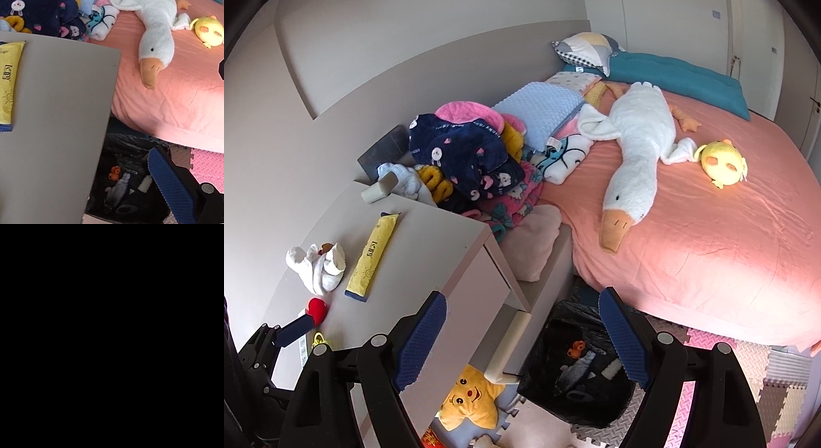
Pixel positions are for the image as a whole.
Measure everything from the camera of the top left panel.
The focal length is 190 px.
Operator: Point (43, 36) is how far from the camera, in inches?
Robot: Roughly 11.1 in from the viewpoint.
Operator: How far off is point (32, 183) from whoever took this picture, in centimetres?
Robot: Somewhere near 16.7 cm.
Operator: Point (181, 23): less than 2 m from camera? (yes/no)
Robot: yes
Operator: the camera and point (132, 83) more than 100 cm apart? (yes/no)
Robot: no
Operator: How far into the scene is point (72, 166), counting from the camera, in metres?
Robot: I'd say 0.186 m.
